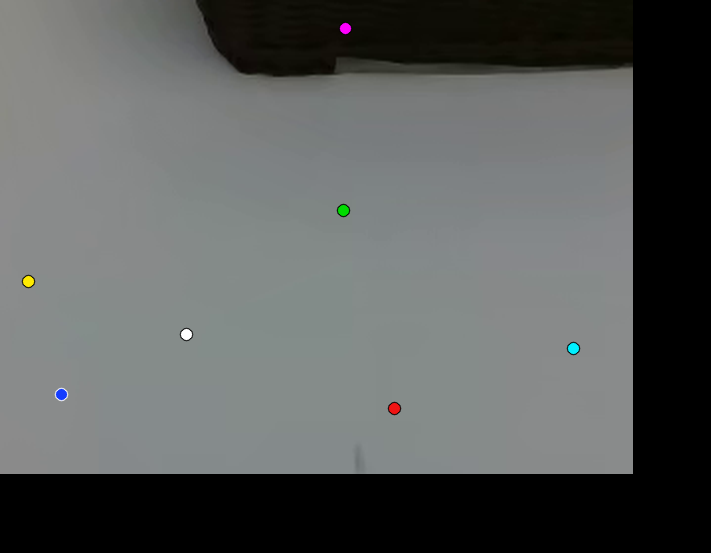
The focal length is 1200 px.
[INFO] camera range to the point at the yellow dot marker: 457 millimeters.
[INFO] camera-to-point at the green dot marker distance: 493 millimeters.
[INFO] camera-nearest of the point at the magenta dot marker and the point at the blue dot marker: The point at the blue dot marker.
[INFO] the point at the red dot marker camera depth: 433 millimeters.
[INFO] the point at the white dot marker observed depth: 447 millimeters.
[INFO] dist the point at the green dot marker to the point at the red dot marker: 96 millimeters.
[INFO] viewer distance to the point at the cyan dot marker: 457 millimeters.
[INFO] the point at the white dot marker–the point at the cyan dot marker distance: 145 millimeters.
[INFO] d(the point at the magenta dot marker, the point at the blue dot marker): 201 millimeters.
